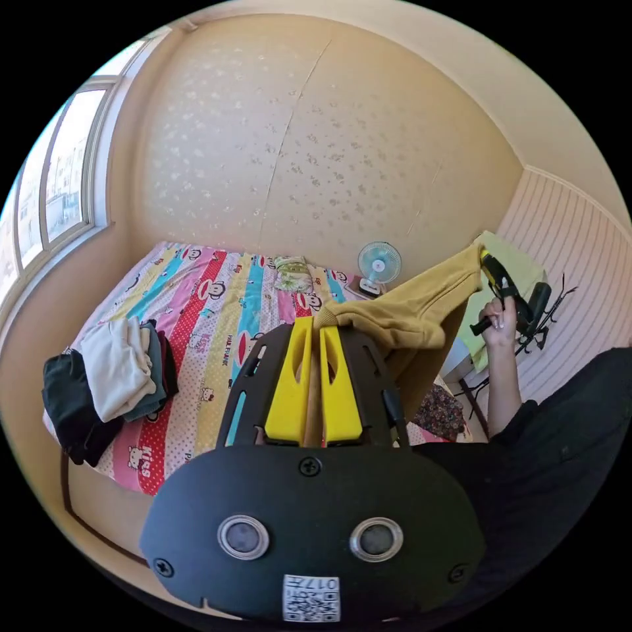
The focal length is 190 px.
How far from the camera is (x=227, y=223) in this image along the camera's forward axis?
37.51 inches

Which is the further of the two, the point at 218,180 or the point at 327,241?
the point at 327,241

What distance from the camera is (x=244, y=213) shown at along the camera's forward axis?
93.3cm

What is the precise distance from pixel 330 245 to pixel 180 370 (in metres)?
1.074

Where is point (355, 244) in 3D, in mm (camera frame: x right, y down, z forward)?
(241, -523, 1165)

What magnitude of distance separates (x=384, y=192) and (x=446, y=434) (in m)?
1.298

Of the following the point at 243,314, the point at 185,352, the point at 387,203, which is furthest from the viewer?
the point at 387,203

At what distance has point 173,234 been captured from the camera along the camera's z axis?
0.903 m

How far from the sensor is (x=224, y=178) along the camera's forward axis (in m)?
0.769

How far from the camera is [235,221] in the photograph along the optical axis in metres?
0.954

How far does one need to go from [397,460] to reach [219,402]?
0.520m

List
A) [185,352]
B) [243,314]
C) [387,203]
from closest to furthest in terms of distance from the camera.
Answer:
[185,352] < [243,314] < [387,203]

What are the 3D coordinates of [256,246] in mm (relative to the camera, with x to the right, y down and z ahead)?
(-401, -486, 1087)

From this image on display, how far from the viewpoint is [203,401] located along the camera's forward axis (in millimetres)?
420

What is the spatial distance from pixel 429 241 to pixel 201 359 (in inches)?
61.39

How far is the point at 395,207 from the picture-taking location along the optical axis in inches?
39.76

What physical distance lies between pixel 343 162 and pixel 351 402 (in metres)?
1.193

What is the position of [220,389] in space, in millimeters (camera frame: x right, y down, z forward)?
(-281, 190, 466)

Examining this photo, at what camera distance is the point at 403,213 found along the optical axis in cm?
103.7

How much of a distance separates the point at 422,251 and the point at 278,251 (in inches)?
41.85

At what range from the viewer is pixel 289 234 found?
1.069 meters

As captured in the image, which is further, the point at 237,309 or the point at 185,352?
the point at 237,309

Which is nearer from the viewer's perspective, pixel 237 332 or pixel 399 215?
pixel 237 332
